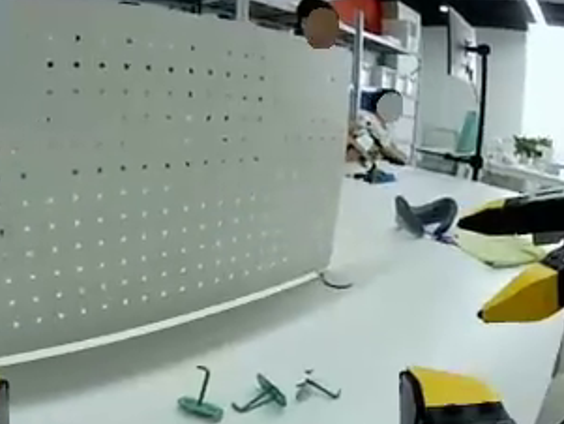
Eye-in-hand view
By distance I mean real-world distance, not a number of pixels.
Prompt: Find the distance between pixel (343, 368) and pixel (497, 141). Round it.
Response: 362 cm

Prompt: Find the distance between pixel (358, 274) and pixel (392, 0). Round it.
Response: 509 cm

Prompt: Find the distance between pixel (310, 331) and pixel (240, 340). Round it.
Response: 9 cm

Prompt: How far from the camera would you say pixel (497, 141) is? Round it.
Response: 333 cm

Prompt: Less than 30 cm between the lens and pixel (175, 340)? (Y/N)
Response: N

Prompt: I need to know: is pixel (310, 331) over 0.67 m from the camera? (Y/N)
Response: N

